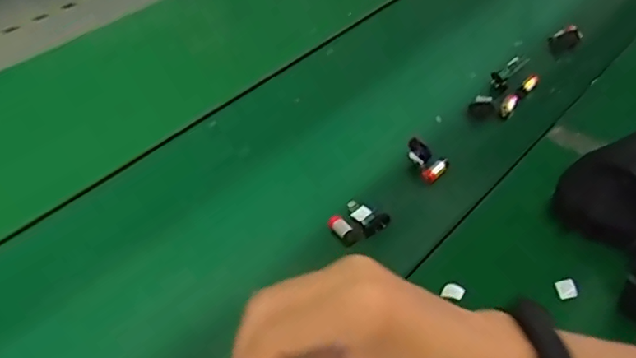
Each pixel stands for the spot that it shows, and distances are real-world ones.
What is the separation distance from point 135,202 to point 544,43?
65.4 cm

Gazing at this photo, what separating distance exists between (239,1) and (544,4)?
85.4cm

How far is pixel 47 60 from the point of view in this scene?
1.082 m

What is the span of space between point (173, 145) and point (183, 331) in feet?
0.835

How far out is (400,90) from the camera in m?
0.967

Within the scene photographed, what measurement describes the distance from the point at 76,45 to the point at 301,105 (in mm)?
431

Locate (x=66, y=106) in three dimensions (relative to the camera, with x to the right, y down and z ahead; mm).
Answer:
(-449, -127, 1054)

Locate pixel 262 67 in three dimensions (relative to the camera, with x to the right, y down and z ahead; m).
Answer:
(-0.106, -0.219, 1.138)

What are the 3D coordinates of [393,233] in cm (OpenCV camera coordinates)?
(9.9, 7.1, 70.5)

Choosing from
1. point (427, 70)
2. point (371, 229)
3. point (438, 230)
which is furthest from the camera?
point (427, 70)

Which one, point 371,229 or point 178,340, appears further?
point 178,340

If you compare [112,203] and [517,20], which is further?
[517,20]

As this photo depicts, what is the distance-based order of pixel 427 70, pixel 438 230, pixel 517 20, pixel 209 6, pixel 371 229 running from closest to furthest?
pixel 371 229 → pixel 438 230 → pixel 427 70 → pixel 209 6 → pixel 517 20

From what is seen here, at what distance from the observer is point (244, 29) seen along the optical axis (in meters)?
1.113

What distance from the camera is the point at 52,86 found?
1.063 m

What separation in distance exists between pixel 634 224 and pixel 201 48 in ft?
2.869

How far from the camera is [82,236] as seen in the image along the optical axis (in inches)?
29.30

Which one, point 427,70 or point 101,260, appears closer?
point 101,260

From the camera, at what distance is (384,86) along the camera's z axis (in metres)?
0.983

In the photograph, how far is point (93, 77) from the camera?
109.9cm

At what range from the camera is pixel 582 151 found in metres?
0.668

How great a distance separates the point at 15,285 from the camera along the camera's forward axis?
69.7 centimetres

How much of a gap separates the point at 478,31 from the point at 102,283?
0.658 metres
